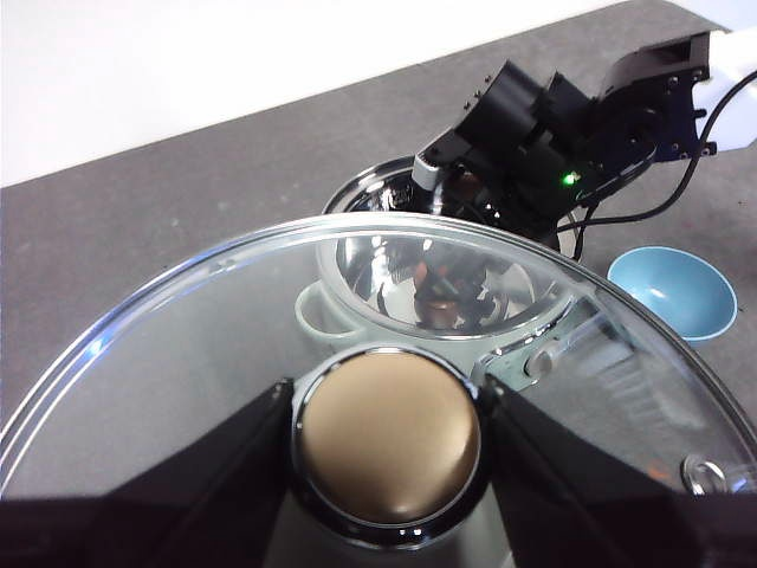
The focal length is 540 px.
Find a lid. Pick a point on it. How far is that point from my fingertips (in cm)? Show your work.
Where the fingertips would meet: pixel (386, 393), depth ≈ 13.3 cm
Lid: pixel (238, 356), depth ≈ 19.6 cm
Ahead = object depth − fingertip depth = 19.6 − 13.3 = 6.3 cm
Right of the fingertips ≈ -5.4 cm
Down from the fingertips ≈ -0.1 cm
Straight-line distance = √(ahead² + right² + down²) = √(6.3² + (-5.4)² + (-0.1)²) = 8.3 cm
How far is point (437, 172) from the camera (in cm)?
41.5
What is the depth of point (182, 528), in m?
0.071
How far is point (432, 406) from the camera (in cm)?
10.7
